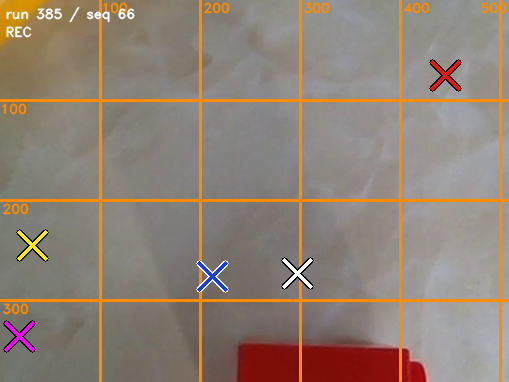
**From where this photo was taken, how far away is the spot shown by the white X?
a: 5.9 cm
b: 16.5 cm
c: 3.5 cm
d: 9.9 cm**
b: 16.5 cm

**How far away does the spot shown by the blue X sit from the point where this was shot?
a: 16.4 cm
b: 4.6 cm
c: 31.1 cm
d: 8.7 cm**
a: 16.4 cm

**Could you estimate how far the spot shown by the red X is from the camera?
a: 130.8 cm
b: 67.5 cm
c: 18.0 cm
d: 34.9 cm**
c: 18.0 cm

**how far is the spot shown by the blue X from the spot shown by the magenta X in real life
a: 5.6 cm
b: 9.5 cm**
a: 5.6 cm

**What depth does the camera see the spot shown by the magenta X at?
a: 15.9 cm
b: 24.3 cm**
a: 15.9 cm

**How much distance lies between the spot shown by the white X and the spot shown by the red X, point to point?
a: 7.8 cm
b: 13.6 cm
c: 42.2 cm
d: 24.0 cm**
a: 7.8 cm

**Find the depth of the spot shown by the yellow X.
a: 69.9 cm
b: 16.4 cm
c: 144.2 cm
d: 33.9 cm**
b: 16.4 cm

